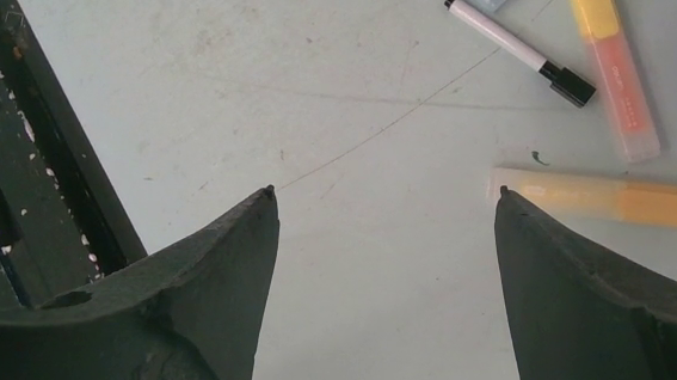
(1) In the camera image, which side of the yellow highlighter at column 597, row 202, left or right, is the one nearer the gripper?
Solution: Left.
(2) If the black-capped white marker at column 521, row 53 were pushed directly away from the centre of the photo, which way would it move in the image, right or left?
Solution: Right.
(3) In the camera image, does the yellow highlighter at column 597, row 202 fail to be on the gripper's right?
Solution: No.
